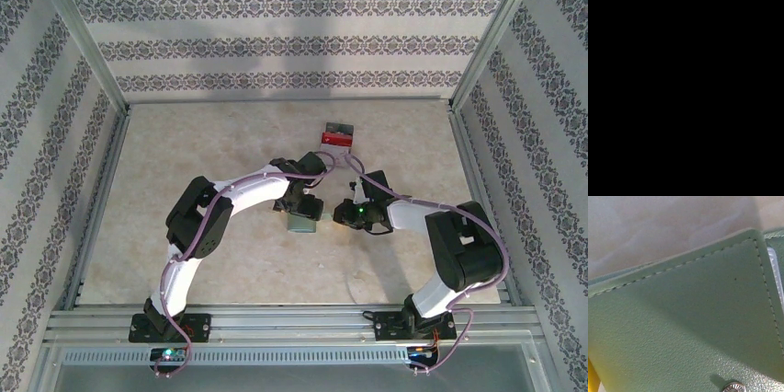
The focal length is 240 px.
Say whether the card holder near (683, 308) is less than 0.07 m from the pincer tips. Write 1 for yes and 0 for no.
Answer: 1
